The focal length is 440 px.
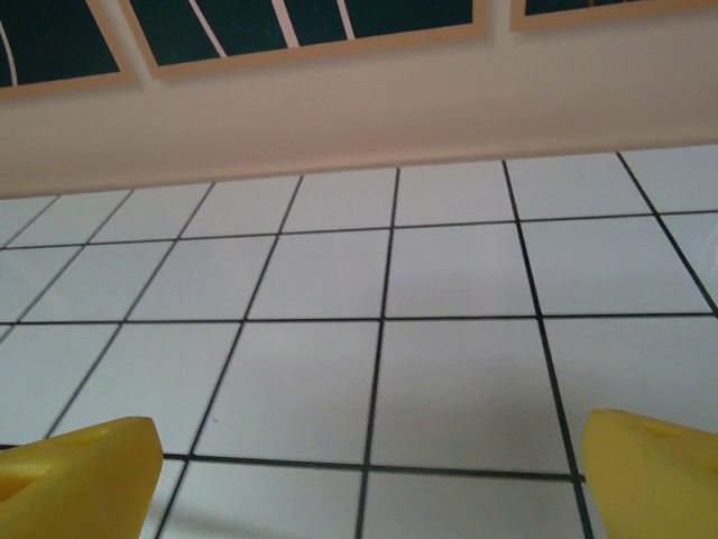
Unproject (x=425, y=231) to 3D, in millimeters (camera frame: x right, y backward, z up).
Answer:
(54, -358, 34)

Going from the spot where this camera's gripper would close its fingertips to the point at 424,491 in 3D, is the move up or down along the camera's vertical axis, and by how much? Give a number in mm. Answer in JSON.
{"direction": "down", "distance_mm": 70}

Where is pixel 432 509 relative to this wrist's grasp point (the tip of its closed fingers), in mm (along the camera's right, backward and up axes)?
(32, -113, -75)

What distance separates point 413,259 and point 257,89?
0.817ft

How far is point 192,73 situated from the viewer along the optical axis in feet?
1.45

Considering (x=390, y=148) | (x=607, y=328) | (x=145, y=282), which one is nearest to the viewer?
(x=607, y=328)

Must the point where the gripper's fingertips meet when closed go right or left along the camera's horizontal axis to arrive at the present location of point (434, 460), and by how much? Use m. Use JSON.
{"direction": "right", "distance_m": 0.036}

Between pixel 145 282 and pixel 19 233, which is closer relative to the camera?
pixel 145 282

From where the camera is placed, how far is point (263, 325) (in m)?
0.31

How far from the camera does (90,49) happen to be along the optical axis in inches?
17.40

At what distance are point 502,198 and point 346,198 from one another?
13.8 centimetres

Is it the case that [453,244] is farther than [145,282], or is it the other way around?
[145,282]

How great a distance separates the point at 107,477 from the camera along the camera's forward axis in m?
0.08

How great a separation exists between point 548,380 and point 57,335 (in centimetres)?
34.9

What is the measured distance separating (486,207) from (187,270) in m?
0.26

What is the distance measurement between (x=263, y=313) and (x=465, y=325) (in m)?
0.14

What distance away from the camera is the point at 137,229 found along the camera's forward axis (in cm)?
43.1

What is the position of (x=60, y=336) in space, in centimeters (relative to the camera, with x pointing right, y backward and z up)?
(-22.8, -33.6, -4.7)

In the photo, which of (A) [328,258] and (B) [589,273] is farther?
(A) [328,258]

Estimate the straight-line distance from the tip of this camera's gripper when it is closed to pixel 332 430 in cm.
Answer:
16.0

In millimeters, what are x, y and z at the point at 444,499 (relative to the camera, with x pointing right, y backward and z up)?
(41, -209, -106)

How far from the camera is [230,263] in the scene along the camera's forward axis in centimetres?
36.8

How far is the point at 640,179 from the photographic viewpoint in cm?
36.6

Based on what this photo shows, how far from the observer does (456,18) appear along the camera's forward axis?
0.38 metres

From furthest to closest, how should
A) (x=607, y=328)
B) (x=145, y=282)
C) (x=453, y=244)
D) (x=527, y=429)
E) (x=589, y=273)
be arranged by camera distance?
(x=145, y=282), (x=453, y=244), (x=589, y=273), (x=607, y=328), (x=527, y=429)

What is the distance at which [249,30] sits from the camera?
0.41 meters

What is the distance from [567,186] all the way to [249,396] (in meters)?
0.30
